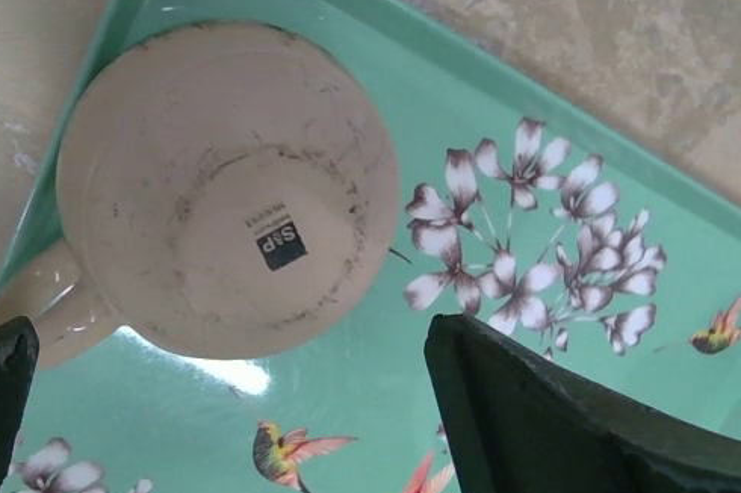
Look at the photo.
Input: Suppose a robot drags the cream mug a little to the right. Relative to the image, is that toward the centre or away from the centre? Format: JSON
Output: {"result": "toward the centre"}
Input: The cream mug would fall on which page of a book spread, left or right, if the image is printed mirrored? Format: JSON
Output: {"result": "right"}
